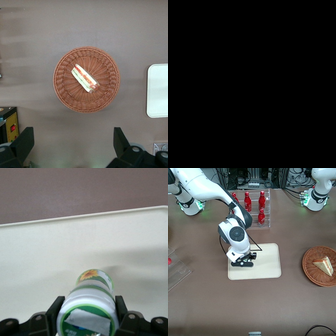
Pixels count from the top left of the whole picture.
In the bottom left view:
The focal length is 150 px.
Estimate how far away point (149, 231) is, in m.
0.263
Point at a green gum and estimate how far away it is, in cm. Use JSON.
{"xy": [89, 305], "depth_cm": 12.0}
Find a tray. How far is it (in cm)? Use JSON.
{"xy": [32, 254], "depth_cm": 27.8}
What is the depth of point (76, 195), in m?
0.263
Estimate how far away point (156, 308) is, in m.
0.281
